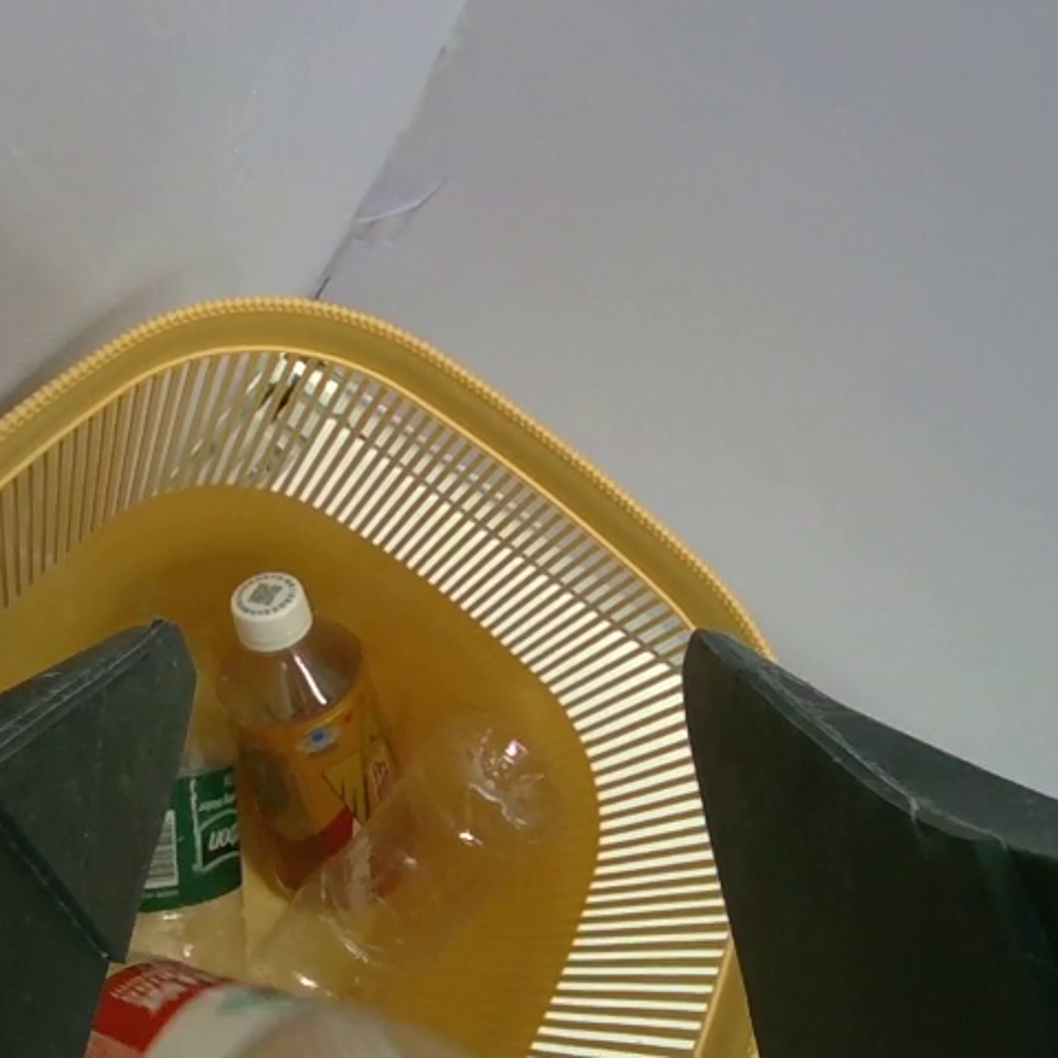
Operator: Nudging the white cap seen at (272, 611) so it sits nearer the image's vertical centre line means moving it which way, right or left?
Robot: Right.
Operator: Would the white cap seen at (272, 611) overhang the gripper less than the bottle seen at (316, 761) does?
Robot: Yes.
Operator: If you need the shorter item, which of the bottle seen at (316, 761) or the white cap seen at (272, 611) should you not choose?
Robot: The bottle.
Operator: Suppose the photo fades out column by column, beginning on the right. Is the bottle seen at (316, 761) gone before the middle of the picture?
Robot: No.
